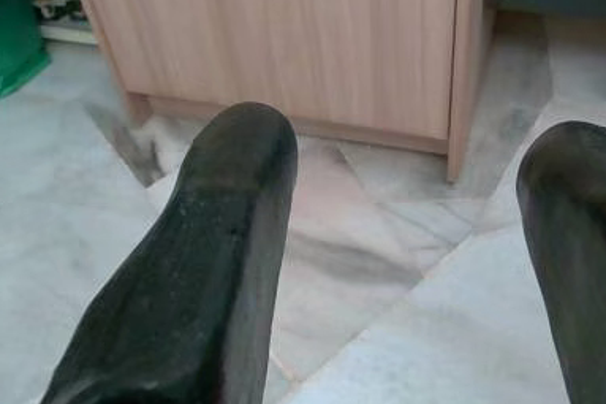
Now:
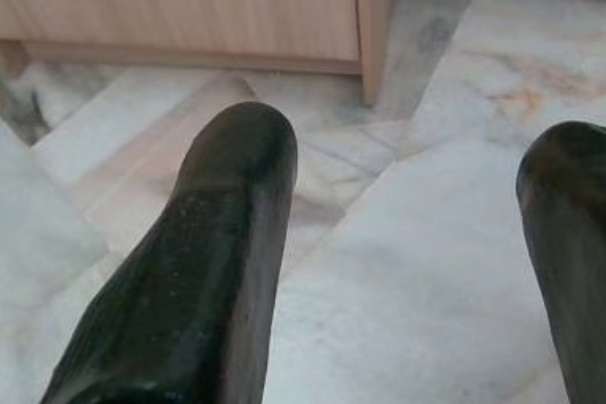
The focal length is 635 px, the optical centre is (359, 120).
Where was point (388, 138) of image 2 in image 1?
[467, 214]
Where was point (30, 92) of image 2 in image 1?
[150, 141]
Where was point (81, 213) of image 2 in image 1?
hidden
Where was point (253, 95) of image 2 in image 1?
[345, 163]
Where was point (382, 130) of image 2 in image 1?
[461, 206]
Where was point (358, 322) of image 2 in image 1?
[429, 377]
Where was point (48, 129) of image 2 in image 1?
[162, 174]
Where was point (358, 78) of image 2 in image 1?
[443, 157]
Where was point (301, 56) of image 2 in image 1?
[395, 131]
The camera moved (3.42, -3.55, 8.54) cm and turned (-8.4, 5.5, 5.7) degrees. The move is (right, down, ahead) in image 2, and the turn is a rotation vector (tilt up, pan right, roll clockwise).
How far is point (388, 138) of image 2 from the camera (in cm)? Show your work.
Match in image 1: (467, 214)
Lens distortion: small
With the camera's turn undone = (467, 214) rotated by (8.4, -5.5, -5.7) degrees = (408, 112)
Disparity in y = 112 - 138 = -26 px
Pixels from centre = 112 - 120 = -8 px
Depth = (focal length · move down - pixels from centre · move ahead) / disparity = (635 · (-3.55) - (-8) · 8.54) / (-26) = (-2254.25 - (-68.32)) / (-26) = -2185.93 / (-26) = 84.1 cm
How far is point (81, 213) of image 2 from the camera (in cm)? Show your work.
Match in image 1: hidden, so can't triangulate
Depth ≈ 78.9 cm
